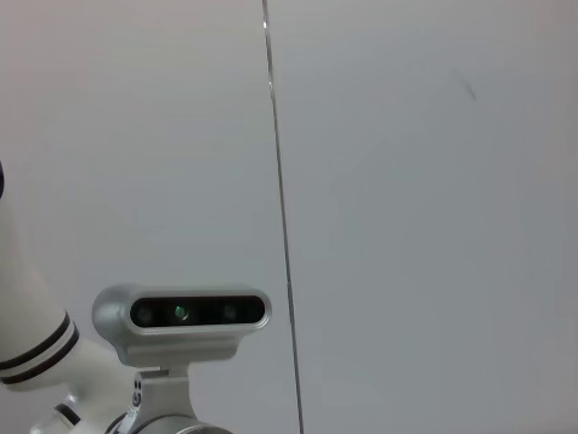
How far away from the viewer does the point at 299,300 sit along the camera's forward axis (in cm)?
80.8

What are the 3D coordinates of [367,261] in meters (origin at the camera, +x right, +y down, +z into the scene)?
(0.088, 0.050, 0.818)

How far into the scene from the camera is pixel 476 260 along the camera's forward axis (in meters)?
0.832

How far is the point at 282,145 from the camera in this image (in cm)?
81.7

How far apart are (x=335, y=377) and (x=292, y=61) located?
0.354 metres

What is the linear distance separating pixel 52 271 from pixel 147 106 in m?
0.201

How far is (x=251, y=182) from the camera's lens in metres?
0.811

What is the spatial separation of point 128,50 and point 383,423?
491mm

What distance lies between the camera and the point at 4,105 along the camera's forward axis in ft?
2.600

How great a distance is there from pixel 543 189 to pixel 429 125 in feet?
0.505

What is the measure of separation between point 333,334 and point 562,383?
27.5 centimetres

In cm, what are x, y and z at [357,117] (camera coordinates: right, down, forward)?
(7.7, -11.2, 82.8)

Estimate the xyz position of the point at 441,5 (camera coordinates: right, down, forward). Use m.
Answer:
(0.175, -0.242, 0.847)

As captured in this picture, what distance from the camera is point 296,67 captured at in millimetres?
824

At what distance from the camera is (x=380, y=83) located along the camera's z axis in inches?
32.81

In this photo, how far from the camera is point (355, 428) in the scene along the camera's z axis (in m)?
0.806

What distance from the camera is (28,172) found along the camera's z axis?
0.791m

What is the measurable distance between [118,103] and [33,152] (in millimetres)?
101
